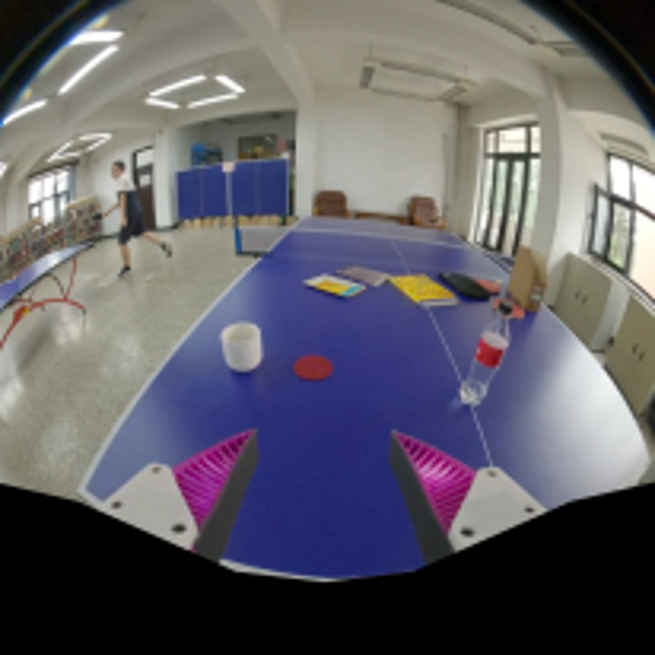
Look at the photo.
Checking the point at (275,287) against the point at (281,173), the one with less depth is the point at (275,287).
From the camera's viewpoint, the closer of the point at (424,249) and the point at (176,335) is the point at (424,249).
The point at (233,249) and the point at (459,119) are 6.25 meters apart.
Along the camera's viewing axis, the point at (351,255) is 1.49 meters out.
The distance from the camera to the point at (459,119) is 4.79 meters.
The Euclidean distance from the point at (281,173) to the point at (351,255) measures 5.25 meters.
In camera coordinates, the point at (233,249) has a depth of 4.38 meters.
